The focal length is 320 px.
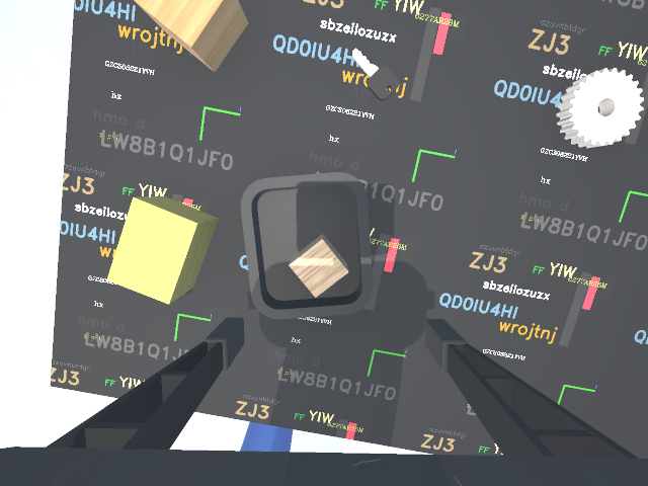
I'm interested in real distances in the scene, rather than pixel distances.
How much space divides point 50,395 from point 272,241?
1.39 m

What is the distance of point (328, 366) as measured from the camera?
0.925ft

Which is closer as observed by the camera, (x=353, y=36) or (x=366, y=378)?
(x=353, y=36)

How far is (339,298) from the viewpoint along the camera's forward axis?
0.867ft

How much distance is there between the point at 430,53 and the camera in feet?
0.79

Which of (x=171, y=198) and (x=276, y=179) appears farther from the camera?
(x=171, y=198)

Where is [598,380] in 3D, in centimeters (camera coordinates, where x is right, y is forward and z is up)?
(24.1, 28.2, -12.0)

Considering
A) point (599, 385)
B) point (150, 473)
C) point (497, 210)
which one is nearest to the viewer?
point (150, 473)

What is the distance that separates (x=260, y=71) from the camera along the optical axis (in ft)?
0.80

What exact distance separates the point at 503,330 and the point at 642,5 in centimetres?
26.5

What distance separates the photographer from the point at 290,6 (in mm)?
238

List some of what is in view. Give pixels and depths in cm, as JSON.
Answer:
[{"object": "tray", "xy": [294, 230], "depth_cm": 26.0}, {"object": "gear", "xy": [612, 106], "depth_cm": 23.7}, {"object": "key", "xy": [377, 76], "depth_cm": 24.1}, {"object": "block", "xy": [319, 265], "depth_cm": 23.3}]

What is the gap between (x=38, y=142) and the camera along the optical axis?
1.01 m

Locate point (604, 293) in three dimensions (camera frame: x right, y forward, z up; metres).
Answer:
(0.236, 0.269, -0.042)

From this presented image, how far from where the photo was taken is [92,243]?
267 mm

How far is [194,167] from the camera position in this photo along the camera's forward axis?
10.09 inches

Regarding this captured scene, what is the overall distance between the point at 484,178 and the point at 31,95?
1.32 m

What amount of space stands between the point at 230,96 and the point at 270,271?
141 mm
